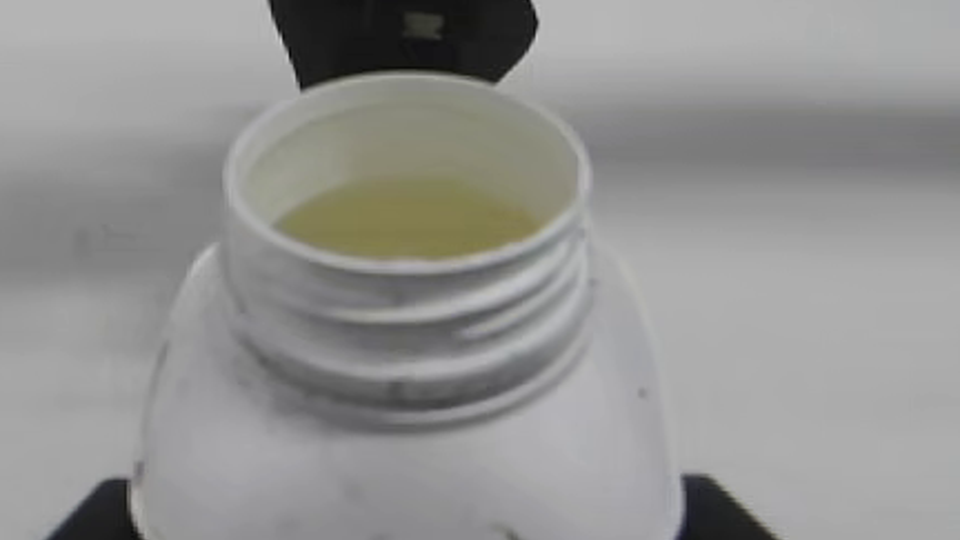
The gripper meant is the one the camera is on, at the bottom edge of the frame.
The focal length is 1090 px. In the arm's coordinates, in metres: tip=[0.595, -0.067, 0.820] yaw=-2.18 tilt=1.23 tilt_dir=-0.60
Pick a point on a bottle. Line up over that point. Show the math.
Bottle: pixel (407, 490)
Where the gripper would land: (400, 529)
Offset right in the image ≈ 0.001 m
Offset up in the image ≈ -0.012 m (as if seen from straight overhead; perspective puts the point's pixel above the landing spot)
Image right, in the arm's axes = (cos(yaw), sin(yaw)) = (cos(-2.18), sin(-2.18)) = (-0.572, -0.820)
Image up, in the arm's axes = (-sin(yaw), cos(yaw)) = (0.820, -0.572)
Move = offset right * image right + offset up * image up = 0.001 * (-0.572, -0.820) + (-0.012) * (0.820, -0.572) = (-0.010, 0.006) m
Target = tip + move = (0.595, -0.067) + (-0.010, 0.006) = (0.585, -0.061) m
Distance to move = sqrt((-0.010)^2 + 0.006^2) = 0.012 m
Lined up before moving (within 0.02 m)? 0.012 < 0.02, so yes
